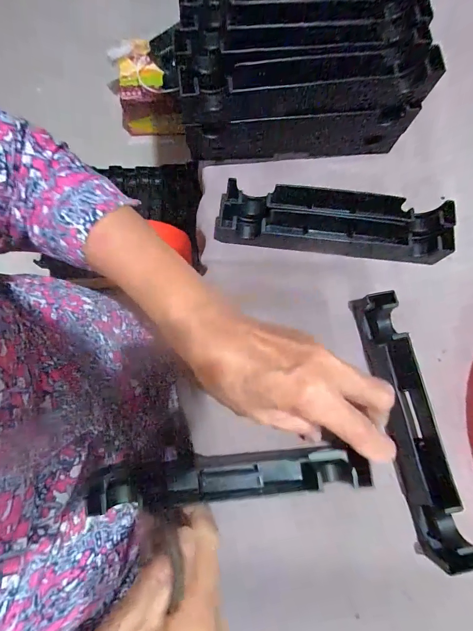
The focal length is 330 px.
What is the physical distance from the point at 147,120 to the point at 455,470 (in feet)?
3.44

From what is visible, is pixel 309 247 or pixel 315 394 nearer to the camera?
pixel 315 394

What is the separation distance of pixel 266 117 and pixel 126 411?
0.90m

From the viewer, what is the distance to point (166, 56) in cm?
83.7

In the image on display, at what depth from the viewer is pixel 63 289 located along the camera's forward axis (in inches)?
13.21

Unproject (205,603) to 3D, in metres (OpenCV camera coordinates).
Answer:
(-0.017, 0.159, 0.182)

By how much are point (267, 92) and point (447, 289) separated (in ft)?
2.56

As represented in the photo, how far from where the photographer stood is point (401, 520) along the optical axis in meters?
0.25

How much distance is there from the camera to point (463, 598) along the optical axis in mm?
236

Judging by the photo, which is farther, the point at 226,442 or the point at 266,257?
the point at 266,257

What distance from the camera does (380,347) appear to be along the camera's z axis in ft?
0.88

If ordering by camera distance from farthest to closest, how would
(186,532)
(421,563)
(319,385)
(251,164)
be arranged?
1. (251,164)
2. (421,563)
3. (186,532)
4. (319,385)

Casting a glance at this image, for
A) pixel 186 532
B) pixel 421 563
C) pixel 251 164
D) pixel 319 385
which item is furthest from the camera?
pixel 251 164

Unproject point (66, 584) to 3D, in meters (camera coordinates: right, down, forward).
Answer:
(-0.121, 0.191, 0.235)

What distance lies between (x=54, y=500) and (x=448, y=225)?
35.9cm

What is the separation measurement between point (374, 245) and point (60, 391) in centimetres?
28.1

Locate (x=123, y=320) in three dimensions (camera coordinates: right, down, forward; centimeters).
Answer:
(-11.7, 0.6, 34.1)

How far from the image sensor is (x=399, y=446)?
10.21 inches

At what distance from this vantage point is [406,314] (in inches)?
10.97

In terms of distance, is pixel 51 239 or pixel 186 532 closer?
pixel 186 532

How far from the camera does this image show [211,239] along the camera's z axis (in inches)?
12.01

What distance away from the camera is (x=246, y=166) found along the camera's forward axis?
0.32m

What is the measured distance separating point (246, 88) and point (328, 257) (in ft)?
2.47
